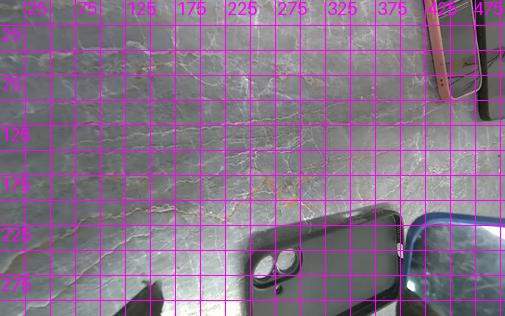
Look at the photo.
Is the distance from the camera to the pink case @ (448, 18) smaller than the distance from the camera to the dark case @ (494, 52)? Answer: Yes
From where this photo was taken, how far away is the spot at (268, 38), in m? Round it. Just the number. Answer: 0.17
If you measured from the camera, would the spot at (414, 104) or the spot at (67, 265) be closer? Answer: spot at (67, 265)
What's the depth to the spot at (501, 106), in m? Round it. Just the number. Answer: 0.28
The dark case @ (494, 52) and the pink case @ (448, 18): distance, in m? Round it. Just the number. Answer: 0.10
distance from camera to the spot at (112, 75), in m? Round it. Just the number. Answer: 0.14
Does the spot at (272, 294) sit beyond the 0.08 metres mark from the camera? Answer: Yes
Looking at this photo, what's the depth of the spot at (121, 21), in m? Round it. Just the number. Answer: 0.14
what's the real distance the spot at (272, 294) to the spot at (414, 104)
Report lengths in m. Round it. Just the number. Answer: 0.21
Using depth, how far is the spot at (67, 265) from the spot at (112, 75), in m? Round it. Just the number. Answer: 0.09
